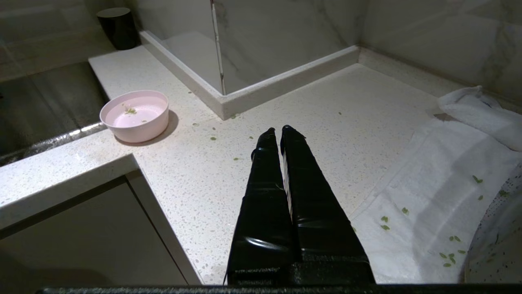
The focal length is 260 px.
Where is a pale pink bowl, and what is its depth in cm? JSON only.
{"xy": [135, 113], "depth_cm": 54.2}
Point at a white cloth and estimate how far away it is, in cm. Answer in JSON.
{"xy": [428, 185], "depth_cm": 39.0}
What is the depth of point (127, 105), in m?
0.534
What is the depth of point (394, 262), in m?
0.309
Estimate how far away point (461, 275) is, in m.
0.293
